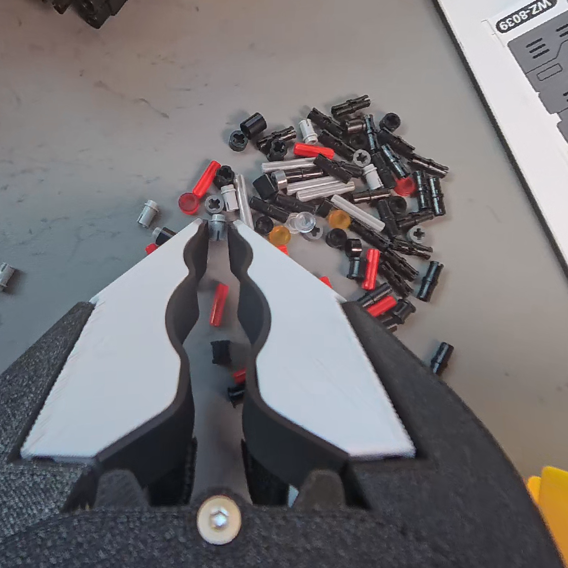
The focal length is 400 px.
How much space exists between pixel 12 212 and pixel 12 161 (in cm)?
2.0

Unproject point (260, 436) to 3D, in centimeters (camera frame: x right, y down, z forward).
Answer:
(-0.5, 2.8, 7.5)

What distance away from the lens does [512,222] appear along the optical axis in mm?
182

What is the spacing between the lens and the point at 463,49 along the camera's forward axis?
0.182m

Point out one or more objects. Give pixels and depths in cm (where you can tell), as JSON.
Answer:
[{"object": "grey table", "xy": [7, 123], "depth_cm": 13.7}, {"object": "small grey peg", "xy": [216, 224]}]

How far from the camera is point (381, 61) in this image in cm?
17.7

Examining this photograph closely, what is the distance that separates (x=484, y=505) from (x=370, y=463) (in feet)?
0.052

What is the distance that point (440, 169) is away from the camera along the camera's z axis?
17.1 cm

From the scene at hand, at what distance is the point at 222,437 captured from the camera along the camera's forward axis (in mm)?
146

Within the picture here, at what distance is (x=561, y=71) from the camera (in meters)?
0.185

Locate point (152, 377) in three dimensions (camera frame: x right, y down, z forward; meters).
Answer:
(-0.026, 0.018, 0.074)

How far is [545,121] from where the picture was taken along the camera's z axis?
0.185 metres

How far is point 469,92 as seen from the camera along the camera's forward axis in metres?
0.184
